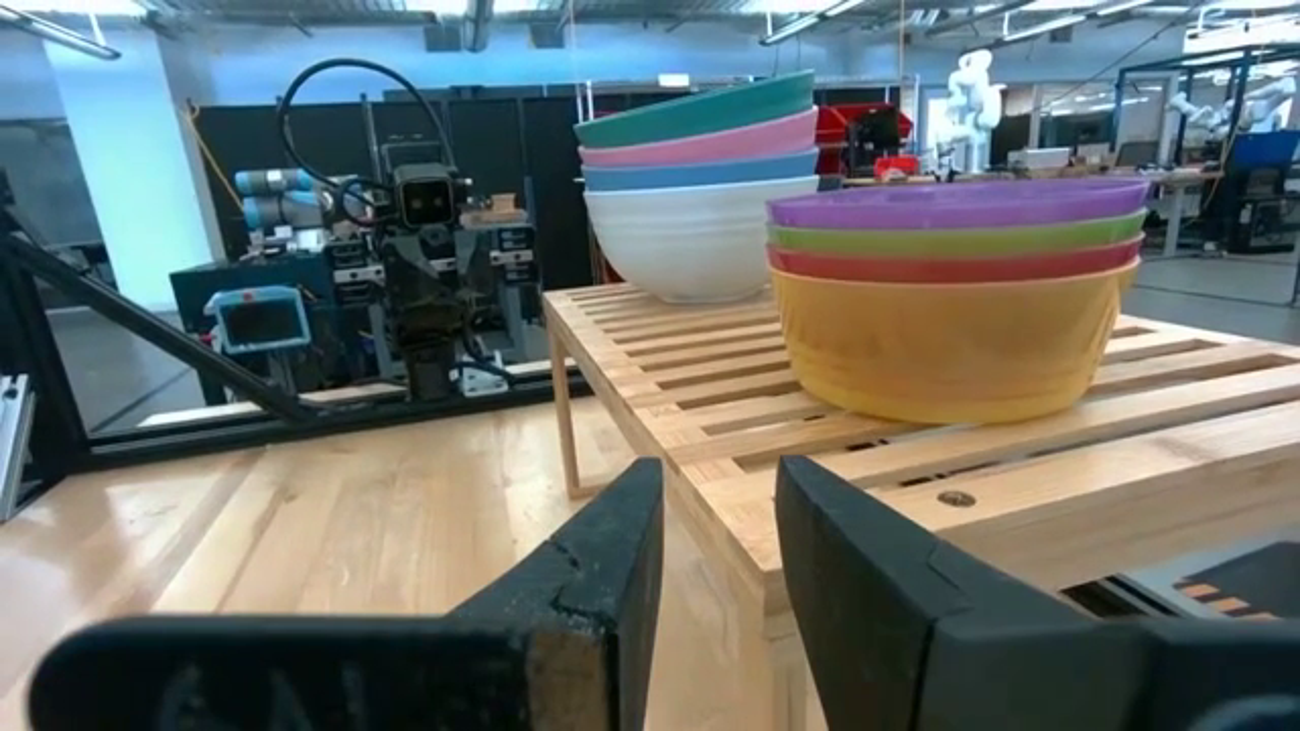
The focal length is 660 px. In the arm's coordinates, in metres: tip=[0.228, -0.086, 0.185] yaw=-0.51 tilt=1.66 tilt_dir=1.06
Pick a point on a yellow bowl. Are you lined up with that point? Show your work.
Yellow bowl: at (931, 354)
Spot straight below the gripper: below the picture
Gap right in the picture ≈ 0.073 m
Gap up in the picture ≈ 0.091 m
Picture right, in the arm's axes = (cos(yaw), sin(yaw)) = (cos(-0.51), sin(-0.51)) = (0.873, -0.488)
Picture up, in the arm's axes = (-sin(yaw), cos(yaw)) = (0.488, 0.873)
Move = gap right × picture right + gap up × picture up = 0.073 × (0.873, -0.488) + 0.091 × (0.488, 0.873) = (0.108, 0.044) m
Target = tip + move = (0.228, -0.086) + (0.108, 0.044) = (0.336, -0.042) m
Distance to move = √(0.108² + 0.044²) = 0.117 m
Lined up (within 0.02 m)? 0.117 ≥ 0.02, so no
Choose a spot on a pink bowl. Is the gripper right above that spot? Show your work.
Pink bowl: at (783, 135)
Spot straight below the gripper: below the picture
Gap right in the picture ≈ 0.064 m
Gap up in the picture ≈ 0.277 m
Picture right, in the arm's axes = (cos(yaw), sin(yaw)) = (cos(-0.51), sin(-0.51)) = (0.873, -0.488)
Picture up, in the arm's axes = (-sin(yaw), cos(yaw)) = (0.488, 0.873)
Move = gap right × picture right + gap up × picture up = 0.064 × (0.873, -0.488) + 0.277 × (0.488, 0.873) = (0.191, 0.211) m
Target = tip + move = (0.228, -0.086) + (0.191, 0.211) = (0.419, 0.125) m
Distance to move = √(0.191² + 0.211²) = 0.285 m
Lined up (within 0.02 m)? 0.285 ≥ 0.02, so no
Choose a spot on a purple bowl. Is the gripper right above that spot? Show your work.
Purple bowl: at (1112, 202)
Spot straight below the gripper: below the picture
Gap right in the picture ≈ 0.118 m
Gap up in the picture ≈ 0.086 m
Picture right, in the arm's axes = (cos(yaw), sin(yaw)) = (cos(-0.51), sin(-0.51)) = (0.873, -0.488)
Picture up, in the arm's axes = (-sin(yaw), cos(yaw)) = (0.488, 0.873)
Move = gap right × picture right + gap up × picture up = 0.118 × (0.873, -0.488) + 0.086 × (0.488, 0.873) = (0.145, 0.017) m
Target = tip + move = (0.228, -0.086) + (0.145, 0.017) = (0.373, -0.069) m
Distance to move = √(0.145² + 0.017²) = 0.146 m
Lined up (within 0.02 m)? 0.146 ≥ 0.02, so no
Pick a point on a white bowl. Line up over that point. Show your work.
White bowl: at (683, 234)
Spot straight below the gripper: below the picture
Gap right in the picture ≈ 0.007 m
Gap up in the picture ≈ 0.255 m
Picture right, in the arm's axes = (cos(yaw), sin(yaw)) = (cos(-0.51), sin(-0.51)) = (0.873, -0.488)
Picture up, in the arm's axes = (-sin(yaw), cos(yaw)) = (0.488, 0.873)
Move = gap right × picture right + gap up × picture up = 0.007 × (0.873, -0.488) + 0.255 × (0.488, 0.873) = (0.131, 0.219) m
Target = tip + move = (0.228, -0.086) + (0.131, 0.219) = (0.359, 0.133) m
Distance to move = √(0.131² + 0.219²) = 0.255 m
Lined up before the move (within 0.02 m)? 0.255 ≥ 0.02, so no
